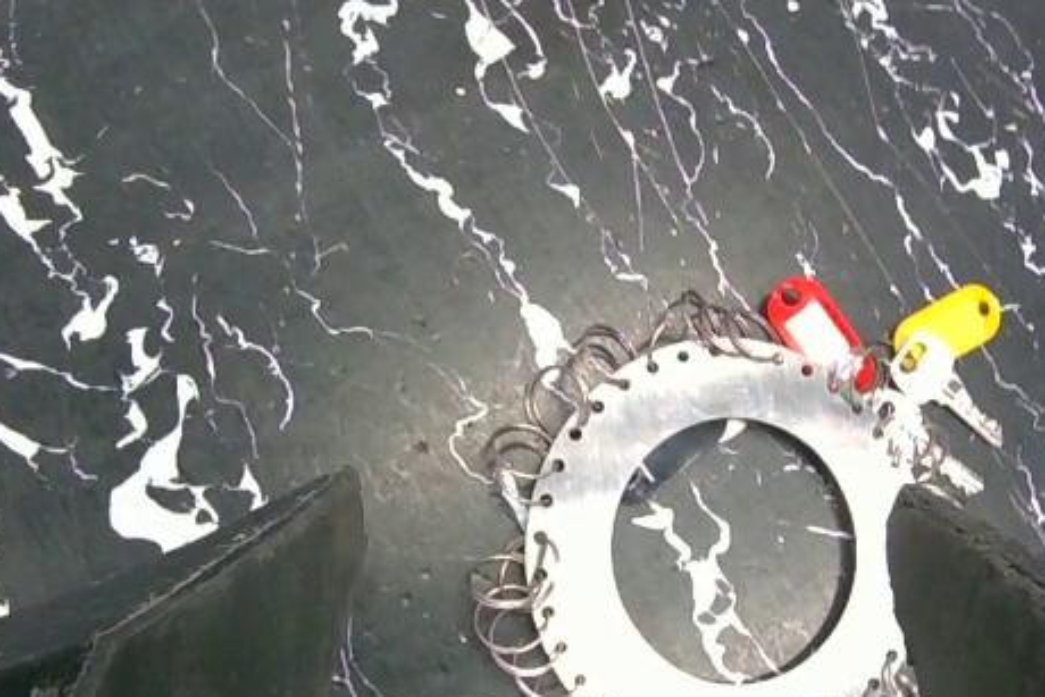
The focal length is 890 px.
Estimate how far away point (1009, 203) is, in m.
0.352
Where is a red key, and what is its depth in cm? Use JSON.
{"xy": [805, 314], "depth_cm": 31.1}
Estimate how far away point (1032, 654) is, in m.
0.092
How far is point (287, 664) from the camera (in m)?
0.119
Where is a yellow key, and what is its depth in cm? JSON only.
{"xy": [962, 318], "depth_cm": 32.8}
